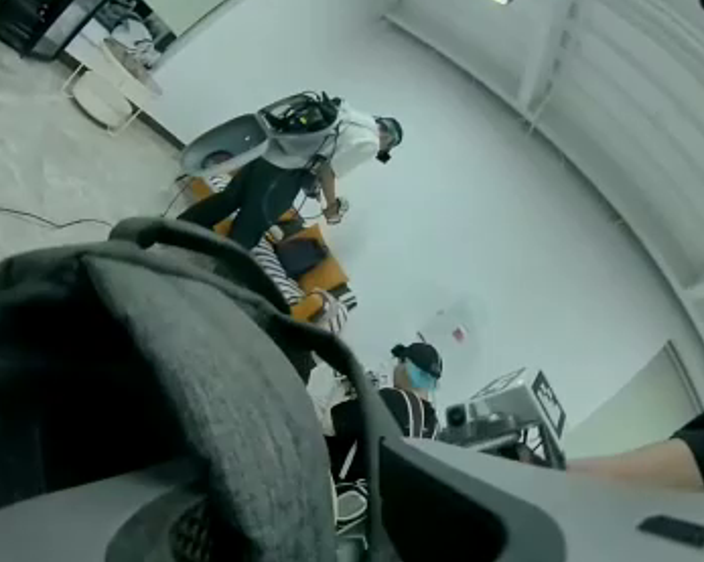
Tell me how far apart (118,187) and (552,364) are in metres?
3.03

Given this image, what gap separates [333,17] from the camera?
2.59 meters

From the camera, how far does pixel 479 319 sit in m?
1.95

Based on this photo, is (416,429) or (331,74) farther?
(331,74)

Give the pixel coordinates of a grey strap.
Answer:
(258, 455)

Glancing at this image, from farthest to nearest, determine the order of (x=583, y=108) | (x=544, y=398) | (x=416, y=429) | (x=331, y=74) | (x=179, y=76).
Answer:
(x=331, y=74) → (x=179, y=76) → (x=583, y=108) → (x=416, y=429) → (x=544, y=398)

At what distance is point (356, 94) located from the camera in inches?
107.78

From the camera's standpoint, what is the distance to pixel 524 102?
211.0 cm

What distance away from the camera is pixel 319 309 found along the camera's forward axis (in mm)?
1739

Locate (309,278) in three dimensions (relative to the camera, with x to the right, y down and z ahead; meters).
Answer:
(-0.307, -0.017, 2.190)

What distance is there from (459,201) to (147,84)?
253.1 centimetres

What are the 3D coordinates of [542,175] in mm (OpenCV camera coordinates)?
(1527, -854, 2200)

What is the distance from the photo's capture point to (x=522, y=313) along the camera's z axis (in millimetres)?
2042

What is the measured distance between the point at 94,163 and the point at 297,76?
2335mm

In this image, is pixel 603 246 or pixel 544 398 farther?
pixel 603 246

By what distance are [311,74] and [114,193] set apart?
2.45 m

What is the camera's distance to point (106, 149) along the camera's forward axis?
1.56m

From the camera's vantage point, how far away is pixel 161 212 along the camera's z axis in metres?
1.79
